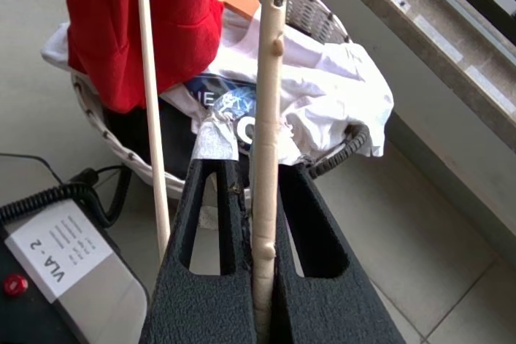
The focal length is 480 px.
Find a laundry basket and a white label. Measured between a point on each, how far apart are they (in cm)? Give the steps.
Laundry basket: pixel (309, 17), depth ≈ 69.3 cm
White label: pixel (59, 247), depth ≈ 60.5 cm
Difference in the image plane ≈ 46.4 cm
Depth difference = 69.3 - 60.5 = 8.8 cm
Straight-line distance = sqrt(difference in the image plane^2 + depth difference^2) = sqrt(46.4^2 + 8.8^2) = 47.2 cm
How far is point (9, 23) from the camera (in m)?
0.99
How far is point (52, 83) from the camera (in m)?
0.96
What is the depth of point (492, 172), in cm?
83.0
